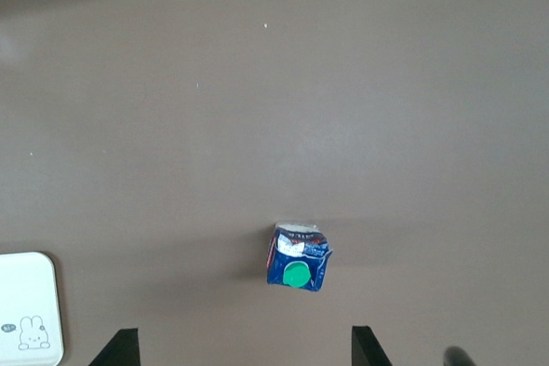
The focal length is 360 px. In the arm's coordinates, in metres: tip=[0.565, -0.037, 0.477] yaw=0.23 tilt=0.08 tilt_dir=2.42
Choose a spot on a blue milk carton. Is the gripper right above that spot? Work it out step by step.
Blue milk carton: at (299, 255)
Where the gripper would land: (274, 222)
Error right in the image ~ 0.035 m
Error up in the image ~ -0.020 m
Image right, in the arm's axes = (cos(yaw), sin(yaw)) = (cos(0.23), sin(0.23)) = (0.974, 0.228)
Image up, in the arm's axes = (-sin(yaw), cos(yaw)) = (-0.228, 0.974)
Move = error right * image right + error up * image up = 0.035 * (0.974, 0.228) + (-0.020) * (-0.228, 0.974) = (0.039, -0.011) m
New position = tip + move = (0.565, -0.037) + (0.039, -0.011) = (0.604, -0.048) m
Distance to move = sqrt(0.039**2 + (-0.011)**2) = 0.041 m
Lined up (within 0.02 m)? 0.041 >= 0.02, so no
